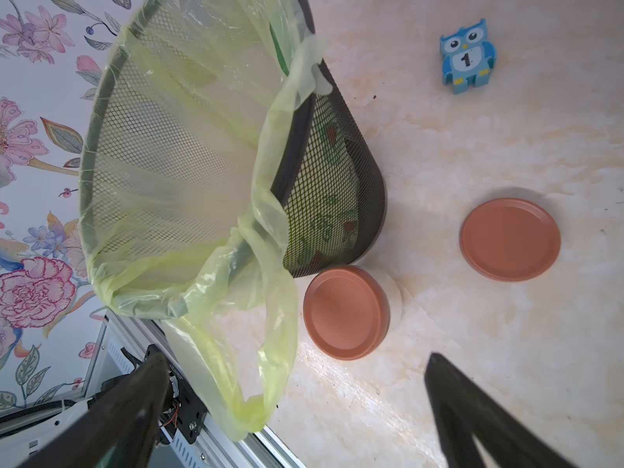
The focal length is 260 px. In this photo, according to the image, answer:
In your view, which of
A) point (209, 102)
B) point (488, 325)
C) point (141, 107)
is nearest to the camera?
point (141, 107)

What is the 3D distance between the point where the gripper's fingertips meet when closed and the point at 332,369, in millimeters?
306

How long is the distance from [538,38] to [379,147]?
0.195 meters

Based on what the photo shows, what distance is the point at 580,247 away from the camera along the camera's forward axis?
10.73 inches

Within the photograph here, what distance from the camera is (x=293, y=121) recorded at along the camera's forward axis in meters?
0.116

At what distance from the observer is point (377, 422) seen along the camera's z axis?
0.340 meters

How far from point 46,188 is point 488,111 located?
0.766m

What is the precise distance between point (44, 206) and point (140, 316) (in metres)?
0.574

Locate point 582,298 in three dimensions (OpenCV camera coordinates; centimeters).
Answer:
(25.6, 5.7, 26.9)

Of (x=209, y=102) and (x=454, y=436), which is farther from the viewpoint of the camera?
(x=209, y=102)

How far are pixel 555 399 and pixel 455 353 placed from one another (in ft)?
0.274

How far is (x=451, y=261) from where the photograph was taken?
321 mm

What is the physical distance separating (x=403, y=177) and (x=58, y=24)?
0.647m

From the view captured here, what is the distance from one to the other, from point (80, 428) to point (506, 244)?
0.340 metres

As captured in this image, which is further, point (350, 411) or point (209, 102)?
point (350, 411)

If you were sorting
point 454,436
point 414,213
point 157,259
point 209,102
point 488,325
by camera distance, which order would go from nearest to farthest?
point 454,436 → point 157,259 → point 209,102 → point 488,325 → point 414,213

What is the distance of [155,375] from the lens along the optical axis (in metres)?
0.087

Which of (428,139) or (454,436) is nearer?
(454,436)

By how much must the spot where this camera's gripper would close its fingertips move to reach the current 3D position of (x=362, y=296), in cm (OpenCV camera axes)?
(5.2, 0.7, 15.2)

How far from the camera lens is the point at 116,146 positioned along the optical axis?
23.3 centimetres

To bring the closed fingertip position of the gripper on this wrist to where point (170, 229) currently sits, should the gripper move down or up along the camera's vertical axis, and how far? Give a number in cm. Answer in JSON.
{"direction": "up", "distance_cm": 5.1}

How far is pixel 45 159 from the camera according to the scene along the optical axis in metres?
0.476

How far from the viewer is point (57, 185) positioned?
0.504 meters

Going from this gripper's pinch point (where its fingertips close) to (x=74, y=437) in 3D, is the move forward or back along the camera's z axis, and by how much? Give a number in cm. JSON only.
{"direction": "back", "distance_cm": 3.8}

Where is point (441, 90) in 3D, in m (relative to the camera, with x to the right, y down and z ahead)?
(0.166, -0.173, 0.343)

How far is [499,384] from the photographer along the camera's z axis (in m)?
0.291

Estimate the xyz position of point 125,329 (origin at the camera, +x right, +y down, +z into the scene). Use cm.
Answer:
(-45.0, 21.5, 60.9)
